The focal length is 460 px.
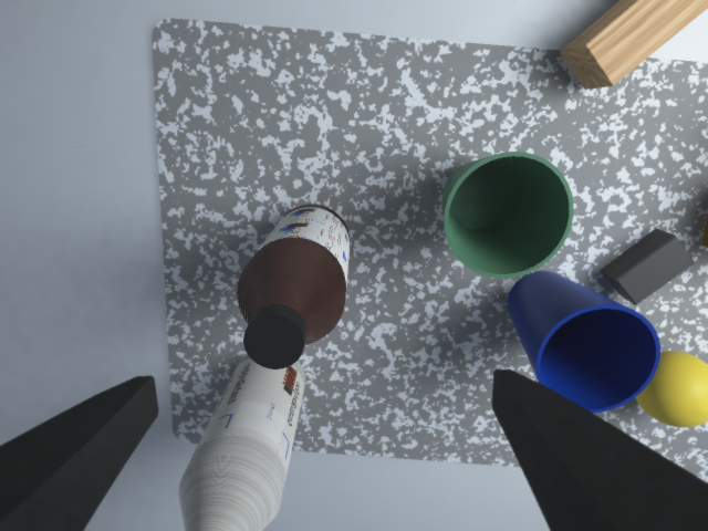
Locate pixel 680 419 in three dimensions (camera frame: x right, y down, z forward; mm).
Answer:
(277, 131, 391)

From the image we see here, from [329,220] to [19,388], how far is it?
0.371 metres

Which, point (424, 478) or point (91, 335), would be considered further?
point (424, 478)

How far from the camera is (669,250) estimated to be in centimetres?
38.1

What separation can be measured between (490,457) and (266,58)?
437 millimetres

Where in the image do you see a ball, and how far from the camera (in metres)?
[677,391], 0.387 metres

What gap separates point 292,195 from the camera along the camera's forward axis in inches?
15.73

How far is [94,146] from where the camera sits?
391mm

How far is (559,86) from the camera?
14.56 inches

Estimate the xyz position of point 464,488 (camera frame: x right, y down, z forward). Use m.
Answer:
(0.118, 0.240, 0.496)

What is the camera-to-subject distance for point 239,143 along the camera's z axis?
387 mm

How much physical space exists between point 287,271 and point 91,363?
1.023 feet

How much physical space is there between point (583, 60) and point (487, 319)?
0.226 m

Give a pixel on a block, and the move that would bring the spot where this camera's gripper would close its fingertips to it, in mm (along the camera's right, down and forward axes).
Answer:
[626, 38], offset (198, -196, 178)

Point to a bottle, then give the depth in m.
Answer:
(294, 285), 0.251 m

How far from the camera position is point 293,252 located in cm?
26.8

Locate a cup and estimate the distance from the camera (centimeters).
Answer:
(507,214), 39.6 centimeters

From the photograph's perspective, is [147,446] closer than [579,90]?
No

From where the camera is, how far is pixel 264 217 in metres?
0.406

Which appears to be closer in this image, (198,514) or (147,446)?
(198,514)

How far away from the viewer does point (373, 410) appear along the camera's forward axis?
18.32 inches
